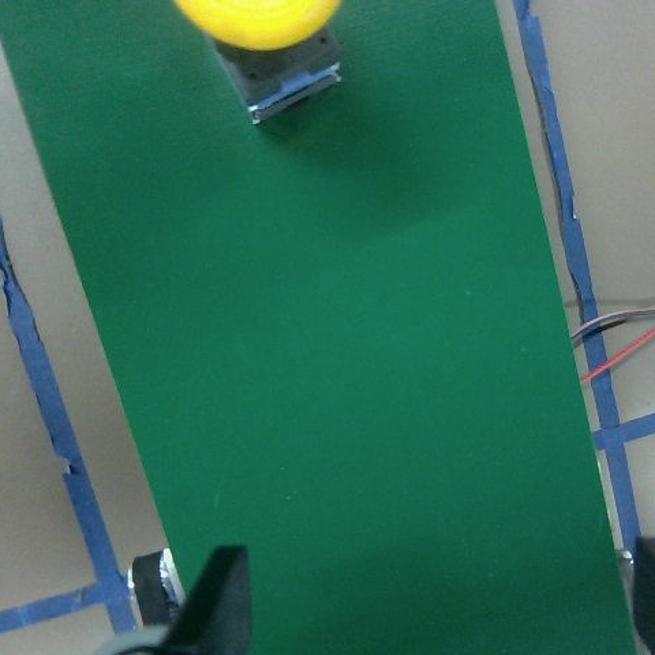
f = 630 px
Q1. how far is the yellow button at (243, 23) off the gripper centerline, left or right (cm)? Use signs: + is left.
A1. +4

